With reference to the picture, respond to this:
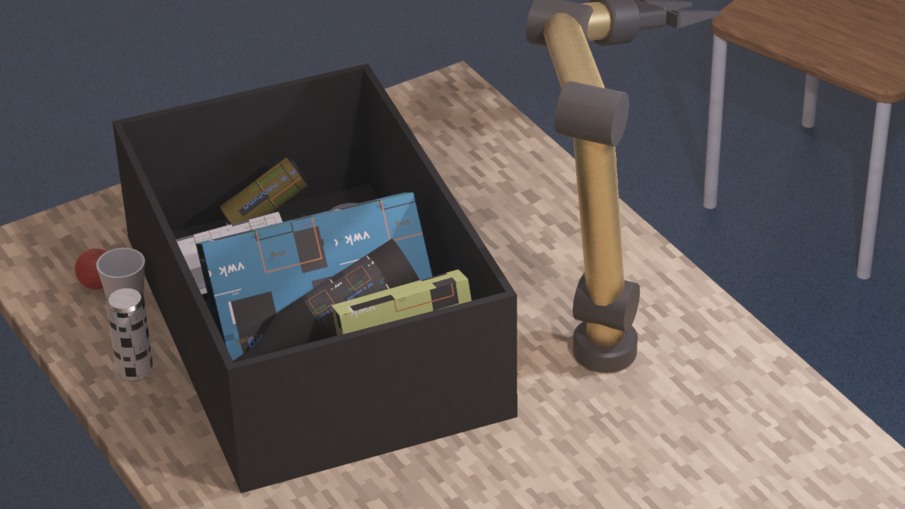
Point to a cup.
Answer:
(121, 270)

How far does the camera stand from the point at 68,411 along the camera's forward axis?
4339 millimetres

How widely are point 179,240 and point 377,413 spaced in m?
0.465

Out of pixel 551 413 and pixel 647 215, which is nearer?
pixel 551 413

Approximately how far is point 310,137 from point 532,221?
0.366 meters

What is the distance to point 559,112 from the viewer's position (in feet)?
9.445

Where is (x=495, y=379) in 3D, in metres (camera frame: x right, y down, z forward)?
(0.058, 0.171, 3.088)

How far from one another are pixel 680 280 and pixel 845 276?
132.3cm

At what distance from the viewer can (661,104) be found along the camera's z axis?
510.9 cm

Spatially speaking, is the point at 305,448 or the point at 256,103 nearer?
the point at 305,448

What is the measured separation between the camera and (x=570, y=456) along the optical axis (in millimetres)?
3083

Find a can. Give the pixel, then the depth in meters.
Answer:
(129, 334), 3.163 meters

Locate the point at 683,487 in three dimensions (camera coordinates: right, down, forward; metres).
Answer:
(0.309, 0.312, 3.031)

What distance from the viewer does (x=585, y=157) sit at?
2928mm

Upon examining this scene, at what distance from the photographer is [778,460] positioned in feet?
10.067

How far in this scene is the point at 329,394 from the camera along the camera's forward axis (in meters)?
2.992

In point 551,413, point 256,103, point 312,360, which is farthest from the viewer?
point 256,103

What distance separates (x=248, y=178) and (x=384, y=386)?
1.940 ft

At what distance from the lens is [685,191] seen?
485.0 centimetres
